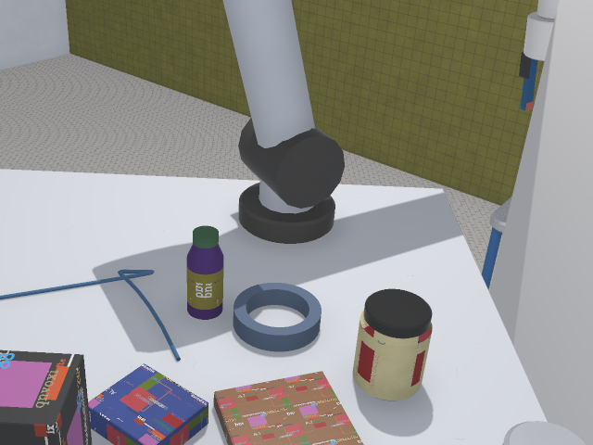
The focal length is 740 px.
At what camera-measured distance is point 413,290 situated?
976 mm

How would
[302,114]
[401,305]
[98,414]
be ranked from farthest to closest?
[302,114]
[401,305]
[98,414]

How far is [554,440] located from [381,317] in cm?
21.0

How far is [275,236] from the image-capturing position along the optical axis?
1.05 m

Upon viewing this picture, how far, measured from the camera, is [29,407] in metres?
0.48

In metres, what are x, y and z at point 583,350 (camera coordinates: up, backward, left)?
(-0.170, -0.983, -0.381)

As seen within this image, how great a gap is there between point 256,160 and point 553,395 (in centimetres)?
54.5

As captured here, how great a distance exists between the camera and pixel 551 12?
1.18m

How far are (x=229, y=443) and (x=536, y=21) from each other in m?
0.84

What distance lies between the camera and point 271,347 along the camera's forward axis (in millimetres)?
847

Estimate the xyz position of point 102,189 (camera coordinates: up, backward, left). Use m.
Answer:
(0.052, -1.162, 0.305)

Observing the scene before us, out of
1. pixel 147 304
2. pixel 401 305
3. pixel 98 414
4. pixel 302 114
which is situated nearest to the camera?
pixel 98 414

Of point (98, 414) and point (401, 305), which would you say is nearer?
point (98, 414)

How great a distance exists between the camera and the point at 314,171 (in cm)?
102.2

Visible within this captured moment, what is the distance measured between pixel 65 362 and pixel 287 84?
53.3 centimetres

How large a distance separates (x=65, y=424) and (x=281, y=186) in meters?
0.56

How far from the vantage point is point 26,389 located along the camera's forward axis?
0.50m

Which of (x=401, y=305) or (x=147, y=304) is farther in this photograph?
(x=147, y=304)

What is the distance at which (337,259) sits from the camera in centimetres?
103.1

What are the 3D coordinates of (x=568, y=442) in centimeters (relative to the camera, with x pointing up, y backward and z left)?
(-18.0, -60.5, -22.2)

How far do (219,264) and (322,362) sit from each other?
0.16 meters

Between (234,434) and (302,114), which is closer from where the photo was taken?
(234,434)

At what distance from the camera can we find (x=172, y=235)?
41.55 inches
